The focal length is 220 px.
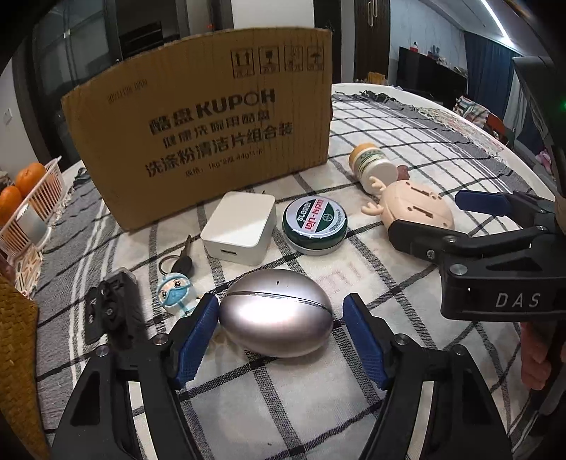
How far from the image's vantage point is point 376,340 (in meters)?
0.07

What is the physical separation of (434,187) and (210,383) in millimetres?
286

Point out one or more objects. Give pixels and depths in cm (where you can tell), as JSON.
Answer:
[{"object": "white charger", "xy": [241, 226], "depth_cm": 14.8}, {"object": "black clip", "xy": [113, 304], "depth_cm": 10.5}, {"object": "silver egg-shaped case", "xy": [276, 315], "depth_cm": 9.9}, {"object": "tall cardboard box", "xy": [205, 134], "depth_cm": 14.8}, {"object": "orange basket", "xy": [32, 198]}, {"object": "toy", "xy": [417, 209], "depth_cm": 13.4}]

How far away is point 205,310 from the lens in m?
0.10

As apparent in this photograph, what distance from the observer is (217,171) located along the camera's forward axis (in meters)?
0.18

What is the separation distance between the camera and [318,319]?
10.0cm

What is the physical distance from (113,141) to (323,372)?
20.8 centimetres

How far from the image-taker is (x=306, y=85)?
0.15 metres

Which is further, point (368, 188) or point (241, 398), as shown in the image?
point (368, 188)

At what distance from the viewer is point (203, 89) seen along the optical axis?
0.12 m

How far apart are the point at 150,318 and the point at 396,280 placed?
0.18m

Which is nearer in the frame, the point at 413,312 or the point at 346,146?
the point at 413,312

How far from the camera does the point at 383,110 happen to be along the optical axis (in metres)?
0.40

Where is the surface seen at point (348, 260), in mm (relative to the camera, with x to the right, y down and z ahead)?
(49, 15, 151)

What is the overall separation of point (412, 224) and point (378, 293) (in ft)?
0.18

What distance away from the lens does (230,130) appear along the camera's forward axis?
0.506 feet

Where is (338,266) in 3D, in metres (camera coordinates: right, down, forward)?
(0.040, 0.019, 0.149)
